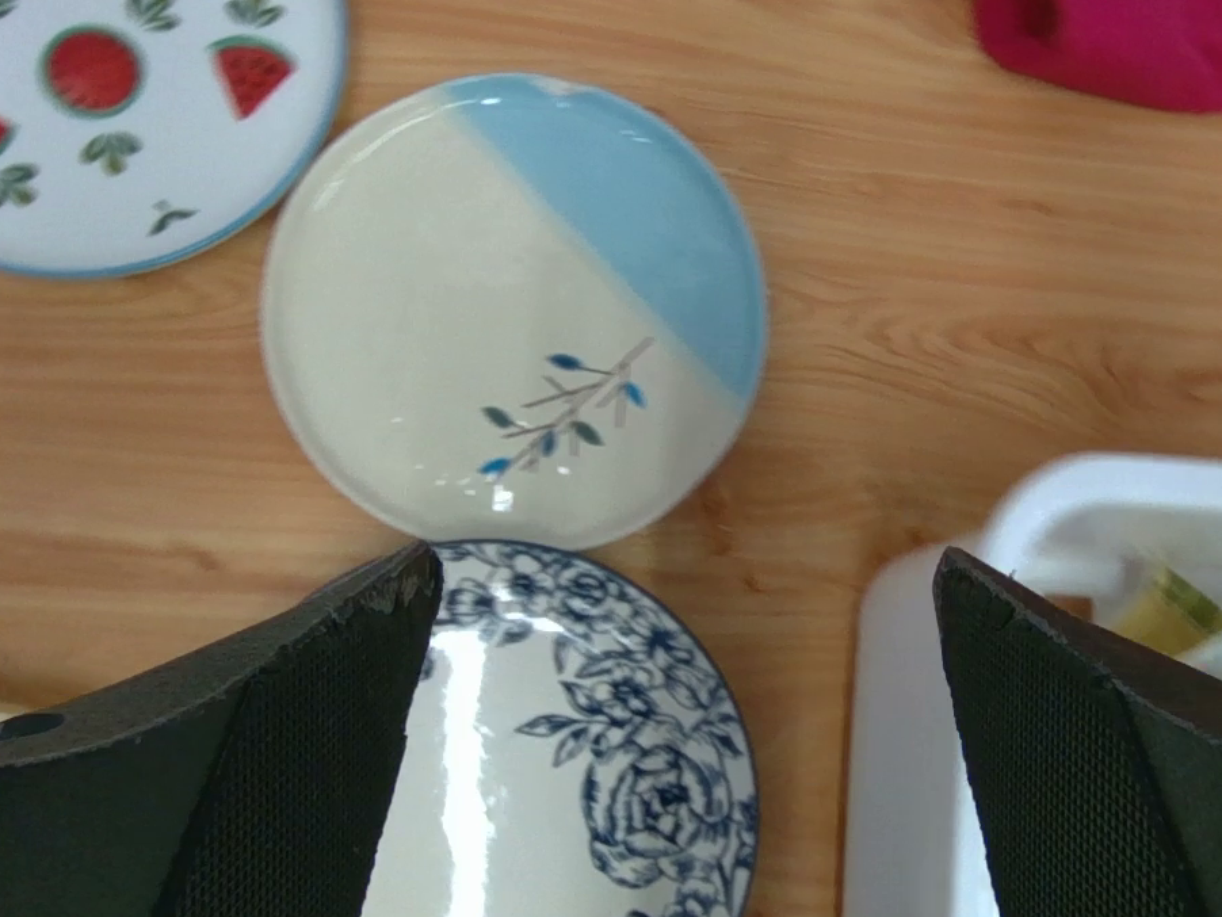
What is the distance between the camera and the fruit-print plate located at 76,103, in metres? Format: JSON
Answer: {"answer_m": 0.36}
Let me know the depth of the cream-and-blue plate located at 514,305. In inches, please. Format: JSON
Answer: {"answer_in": 15}
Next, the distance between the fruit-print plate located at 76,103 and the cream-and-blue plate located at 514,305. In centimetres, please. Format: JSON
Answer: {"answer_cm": 20}
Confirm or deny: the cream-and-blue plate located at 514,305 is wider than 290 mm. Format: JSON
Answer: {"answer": false}
